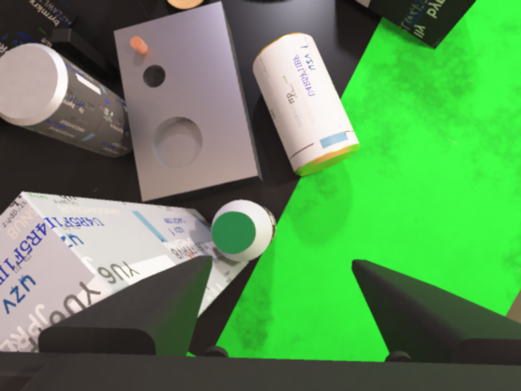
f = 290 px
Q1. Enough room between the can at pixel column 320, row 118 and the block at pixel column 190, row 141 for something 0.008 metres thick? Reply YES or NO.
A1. YES

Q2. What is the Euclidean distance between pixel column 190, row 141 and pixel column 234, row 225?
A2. 0.127 metres

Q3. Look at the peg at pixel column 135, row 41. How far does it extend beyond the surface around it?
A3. 0.011 metres

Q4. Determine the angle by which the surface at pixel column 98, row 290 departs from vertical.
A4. 90 degrees

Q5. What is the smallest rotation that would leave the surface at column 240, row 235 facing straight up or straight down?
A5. 0 degrees

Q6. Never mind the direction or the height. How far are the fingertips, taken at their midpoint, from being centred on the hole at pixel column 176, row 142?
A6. 0.140 metres

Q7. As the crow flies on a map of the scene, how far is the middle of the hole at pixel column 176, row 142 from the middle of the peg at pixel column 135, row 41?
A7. 0.105 metres

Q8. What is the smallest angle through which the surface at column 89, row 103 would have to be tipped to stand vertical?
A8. 0 degrees

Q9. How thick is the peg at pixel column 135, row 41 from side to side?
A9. 0.012 metres

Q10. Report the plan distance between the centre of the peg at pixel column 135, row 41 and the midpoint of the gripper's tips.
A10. 0.238 metres

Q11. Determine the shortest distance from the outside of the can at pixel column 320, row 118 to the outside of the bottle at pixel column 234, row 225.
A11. 0.045 metres

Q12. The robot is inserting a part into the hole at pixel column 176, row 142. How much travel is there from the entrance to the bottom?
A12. 0.012 metres

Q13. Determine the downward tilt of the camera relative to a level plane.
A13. 83 degrees

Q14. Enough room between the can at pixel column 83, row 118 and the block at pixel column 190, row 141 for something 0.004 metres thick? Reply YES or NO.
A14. YES

